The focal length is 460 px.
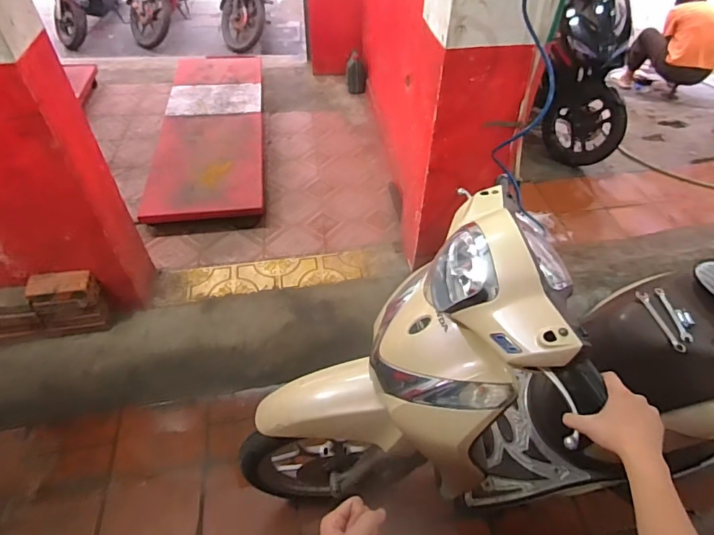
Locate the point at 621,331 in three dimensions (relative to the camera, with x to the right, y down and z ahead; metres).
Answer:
(0.648, 0.156, 1.095)

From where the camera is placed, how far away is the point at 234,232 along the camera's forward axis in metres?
2.325

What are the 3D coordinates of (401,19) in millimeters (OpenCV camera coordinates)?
(209, -1143, 2067)

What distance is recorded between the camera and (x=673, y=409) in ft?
3.514

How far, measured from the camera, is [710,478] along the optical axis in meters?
1.455

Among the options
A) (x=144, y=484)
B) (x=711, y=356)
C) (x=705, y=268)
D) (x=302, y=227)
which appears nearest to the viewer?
(x=711, y=356)

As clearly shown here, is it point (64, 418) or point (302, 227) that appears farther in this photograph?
point (302, 227)

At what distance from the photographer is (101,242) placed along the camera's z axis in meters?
1.632

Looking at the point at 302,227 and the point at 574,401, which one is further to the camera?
the point at 302,227

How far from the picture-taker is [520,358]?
0.719 meters

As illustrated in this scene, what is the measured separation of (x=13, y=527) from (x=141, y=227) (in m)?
1.273

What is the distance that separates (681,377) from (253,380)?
1416mm

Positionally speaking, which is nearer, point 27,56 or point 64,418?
point 27,56

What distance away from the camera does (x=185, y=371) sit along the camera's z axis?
70.60 inches

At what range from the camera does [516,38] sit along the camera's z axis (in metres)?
1.328

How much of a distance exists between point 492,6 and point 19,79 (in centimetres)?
130.3

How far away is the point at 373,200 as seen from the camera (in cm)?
236.7

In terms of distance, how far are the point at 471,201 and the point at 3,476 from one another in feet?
5.719

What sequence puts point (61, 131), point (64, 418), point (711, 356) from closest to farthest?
point (711, 356)
point (61, 131)
point (64, 418)

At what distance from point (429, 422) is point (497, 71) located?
110.5 cm

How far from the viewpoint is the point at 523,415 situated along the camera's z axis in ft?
4.496

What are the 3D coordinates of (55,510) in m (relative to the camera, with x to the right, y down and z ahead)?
(-0.944, 0.762, 1.506)

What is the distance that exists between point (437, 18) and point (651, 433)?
126.7cm
